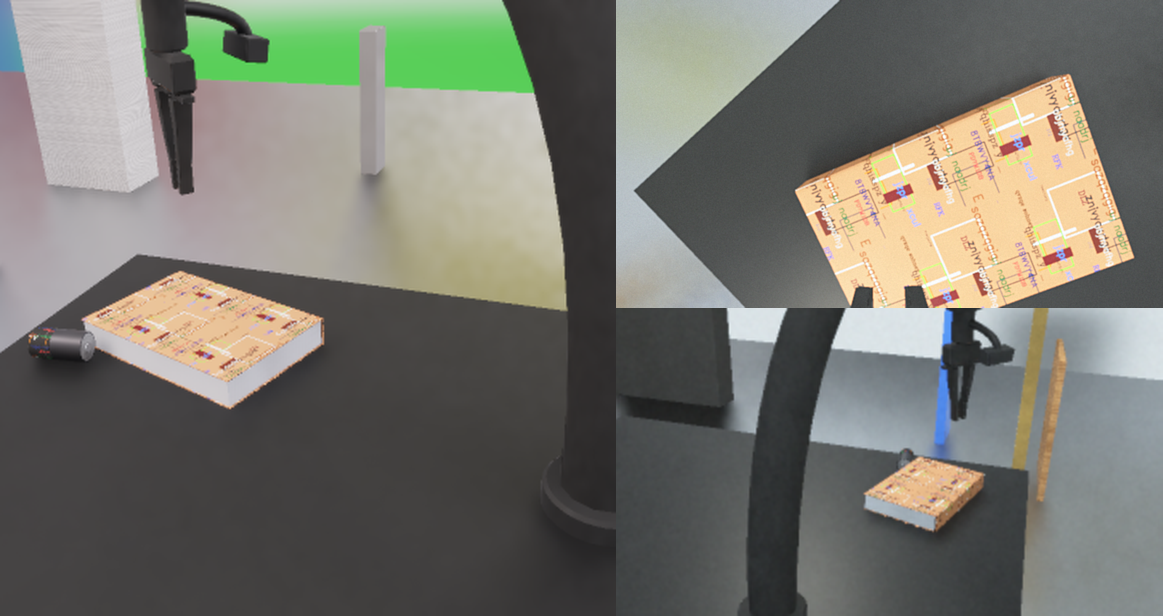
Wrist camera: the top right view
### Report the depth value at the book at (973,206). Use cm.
About 25.7 cm.

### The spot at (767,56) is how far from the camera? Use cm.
About 98.9 cm.

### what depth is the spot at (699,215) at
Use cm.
About 30.0 cm.

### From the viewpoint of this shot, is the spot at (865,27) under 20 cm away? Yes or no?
No.

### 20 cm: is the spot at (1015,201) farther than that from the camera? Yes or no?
Yes.

